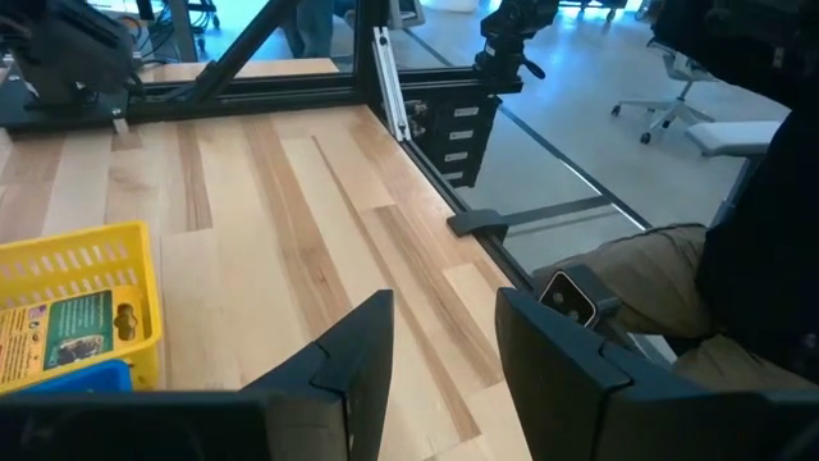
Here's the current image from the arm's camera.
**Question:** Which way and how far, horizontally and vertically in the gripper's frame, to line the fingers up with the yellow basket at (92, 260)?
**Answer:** left 23.5cm, down 6.0cm

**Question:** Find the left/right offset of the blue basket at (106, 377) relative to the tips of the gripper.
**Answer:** left 16.8cm

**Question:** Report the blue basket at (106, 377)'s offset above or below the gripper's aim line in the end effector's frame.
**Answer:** down 8.5cm

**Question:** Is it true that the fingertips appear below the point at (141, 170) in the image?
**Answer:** yes

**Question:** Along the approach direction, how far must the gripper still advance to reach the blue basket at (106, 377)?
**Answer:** 7.6cm

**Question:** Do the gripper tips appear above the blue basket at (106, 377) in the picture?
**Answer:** yes

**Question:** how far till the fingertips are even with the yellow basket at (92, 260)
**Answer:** 16.7cm

